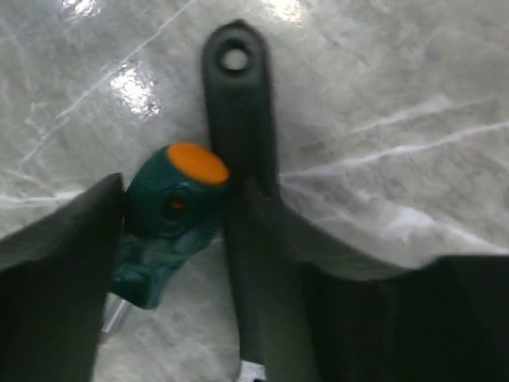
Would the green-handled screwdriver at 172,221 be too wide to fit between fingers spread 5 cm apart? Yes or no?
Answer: No.
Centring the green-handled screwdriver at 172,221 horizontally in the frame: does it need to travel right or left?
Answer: Right.
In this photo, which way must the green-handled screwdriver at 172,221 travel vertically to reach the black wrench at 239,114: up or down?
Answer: Up.
